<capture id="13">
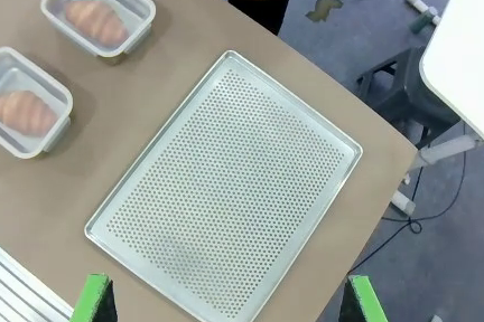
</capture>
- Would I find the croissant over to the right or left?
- left
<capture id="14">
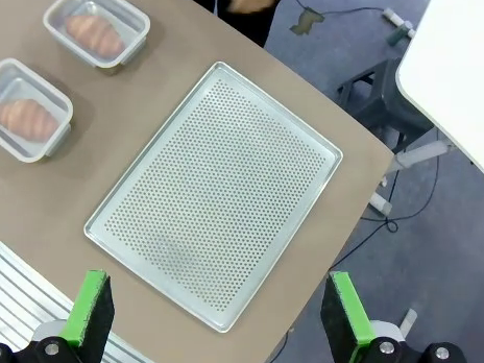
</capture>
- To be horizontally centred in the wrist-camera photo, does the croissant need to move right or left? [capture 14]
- right
